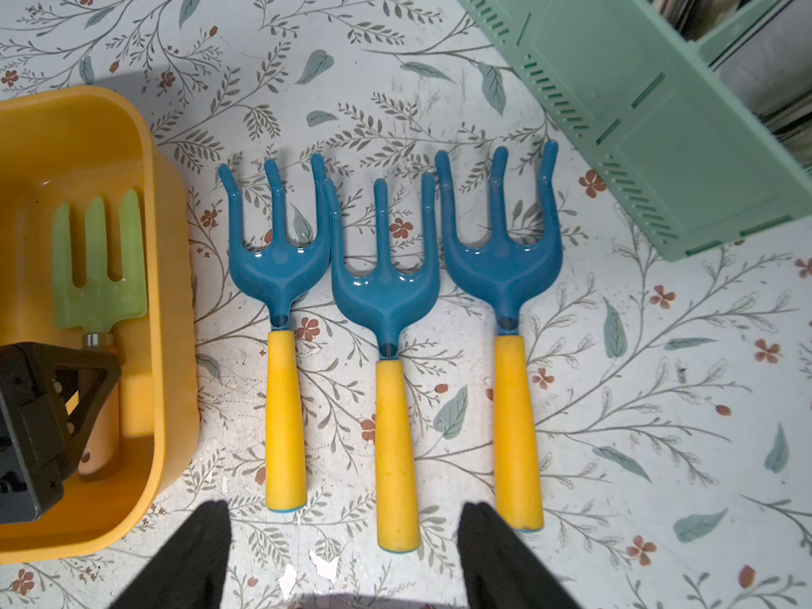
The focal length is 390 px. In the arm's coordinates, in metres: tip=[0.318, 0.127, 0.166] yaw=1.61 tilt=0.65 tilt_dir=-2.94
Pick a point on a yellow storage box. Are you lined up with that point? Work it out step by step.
Yellow storage box: at (154, 204)
Spot straight below the gripper: (380, 438)
Error right in the image ≈ -0.127 m
Error up in the image ≈ 0.124 m
Image right, in the arm's axes = (cos(yaw), sin(yaw)) = (cos(1.61), sin(1.61)) = (-0.039, 0.999)
Image up, in the arm's axes = (-sin(yaw), cos(yaw)) = (-0.999, -0.039)
Move = error right × image right + error up × image up = -0.127 × (-0.039, 0.999) + 0.124 × (-0.999, -0.039) = (-0.119, -0.132) m
New position = tip + move = (0.318, 0.127) + (-0.119, -0.132) = (0.199, -0.005) m
Distance to move = √((-0.119)² + (-0.132)²) = 0.178 m
Lined up (within 0.02 m)? 0.178 ≥ 0.02, so no
